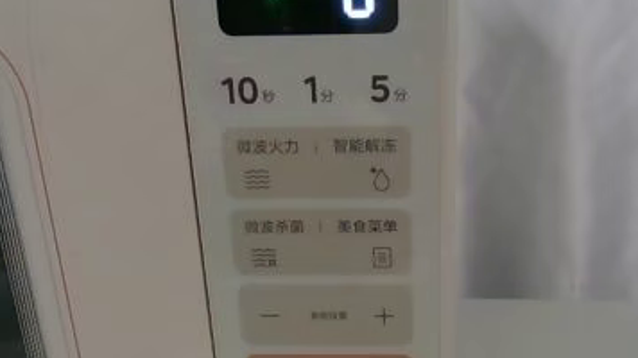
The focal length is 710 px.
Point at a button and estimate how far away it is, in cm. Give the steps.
Location: (280, 314)
Endpoints: (241, 315), (411, 315)
Size in pixels = 411 - 241 = 170 px
Real size ~ 5.7 cm
Depth = focal length * real size / size in pixels = 710 * 5.7 / 170 = 23.8 cm
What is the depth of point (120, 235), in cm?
23.0
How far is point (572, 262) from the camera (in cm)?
58.7
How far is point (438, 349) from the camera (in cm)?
24.1
